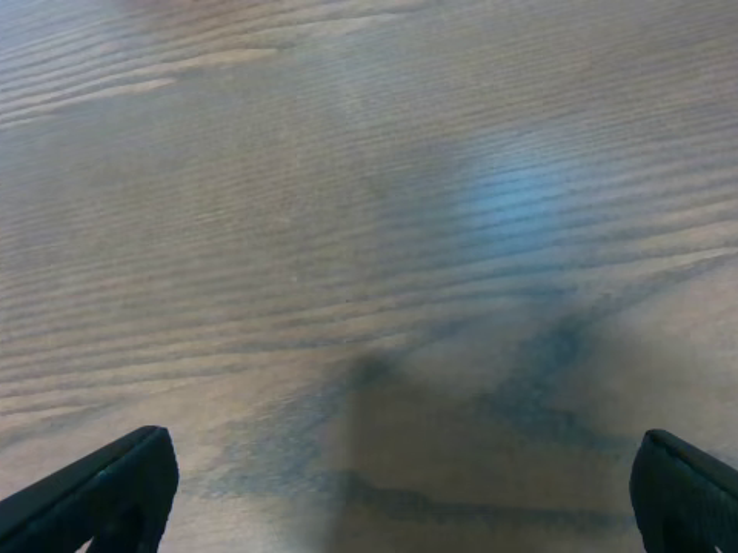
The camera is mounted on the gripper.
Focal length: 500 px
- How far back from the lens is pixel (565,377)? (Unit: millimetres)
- 171 mm
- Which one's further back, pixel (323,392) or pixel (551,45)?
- pixel (551,45)
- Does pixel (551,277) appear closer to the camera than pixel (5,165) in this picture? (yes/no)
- yes
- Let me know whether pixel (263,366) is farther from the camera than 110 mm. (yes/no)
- yes
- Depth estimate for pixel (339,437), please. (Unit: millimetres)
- 181 mm
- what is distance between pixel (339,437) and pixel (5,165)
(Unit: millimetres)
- 250 mm
